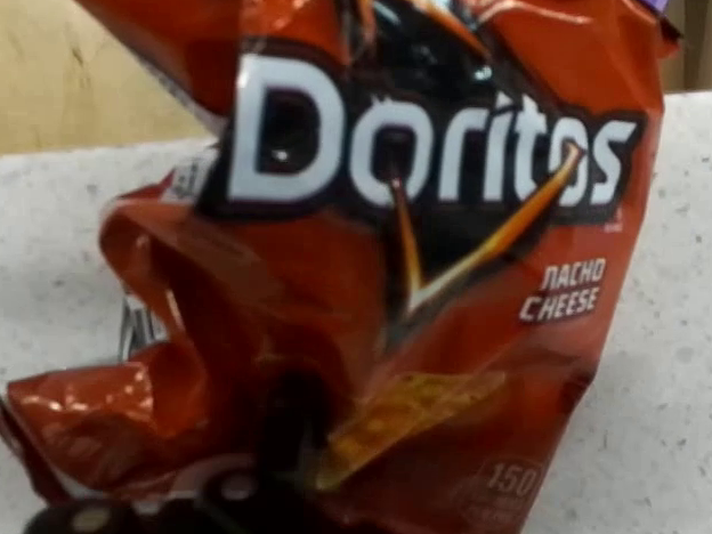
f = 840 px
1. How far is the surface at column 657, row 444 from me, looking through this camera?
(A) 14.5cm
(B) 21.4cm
B
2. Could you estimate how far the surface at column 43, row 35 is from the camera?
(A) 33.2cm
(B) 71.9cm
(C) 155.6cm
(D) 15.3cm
A
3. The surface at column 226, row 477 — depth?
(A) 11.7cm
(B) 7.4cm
A
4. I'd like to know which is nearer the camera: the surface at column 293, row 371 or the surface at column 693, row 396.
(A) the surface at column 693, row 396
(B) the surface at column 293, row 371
B
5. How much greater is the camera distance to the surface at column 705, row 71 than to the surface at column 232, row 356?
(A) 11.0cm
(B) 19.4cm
B
